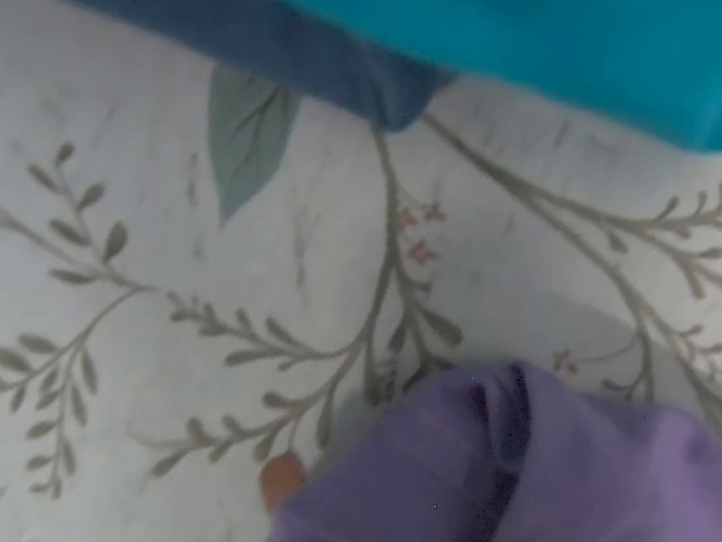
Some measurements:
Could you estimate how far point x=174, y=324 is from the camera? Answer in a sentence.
Point x=174, y=324 lies at roughly 3.9 inches from the camera.
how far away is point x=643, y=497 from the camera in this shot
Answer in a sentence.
In camera coordinates, point x=643, y=497 has a depth of 3.3 inches.
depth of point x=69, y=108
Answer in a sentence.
The camera sees point x=69, y=108 at a depth of 4.0 inches.
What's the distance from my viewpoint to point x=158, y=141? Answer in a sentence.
The distance between the lens and point x=158, y=141 is 3.9 inches.
